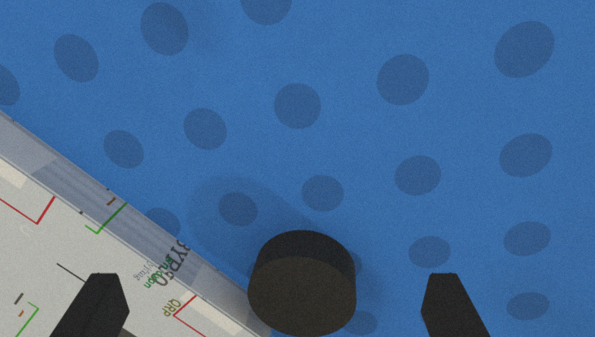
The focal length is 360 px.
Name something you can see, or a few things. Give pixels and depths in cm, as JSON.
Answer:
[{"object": "cylinder", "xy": [304, 284], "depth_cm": 16.7}, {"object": "book", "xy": [51, 247], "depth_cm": 17.3}]

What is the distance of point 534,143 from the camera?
0.15 meters

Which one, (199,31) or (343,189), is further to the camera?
(343,189)

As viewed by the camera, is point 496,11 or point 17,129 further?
point 17,129

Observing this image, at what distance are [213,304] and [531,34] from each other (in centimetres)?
17.6

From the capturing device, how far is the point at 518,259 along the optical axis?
0.17 m

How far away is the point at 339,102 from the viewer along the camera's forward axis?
148 millimetres

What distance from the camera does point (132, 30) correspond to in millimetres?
145

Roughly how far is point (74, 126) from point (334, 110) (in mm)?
119

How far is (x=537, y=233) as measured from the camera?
6.47 inches

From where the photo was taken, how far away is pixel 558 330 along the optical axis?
188 millimetres

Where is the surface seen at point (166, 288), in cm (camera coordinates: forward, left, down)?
(17.6, 6.4, 5.9)

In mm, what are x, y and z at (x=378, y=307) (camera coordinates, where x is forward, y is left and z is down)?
(195, -43, 75)

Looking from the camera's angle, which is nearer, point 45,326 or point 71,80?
point 71,80

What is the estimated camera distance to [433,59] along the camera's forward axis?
0.451 ft

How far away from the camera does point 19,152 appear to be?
0.16m

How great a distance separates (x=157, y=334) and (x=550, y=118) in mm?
210

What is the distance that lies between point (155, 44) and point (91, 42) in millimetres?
27
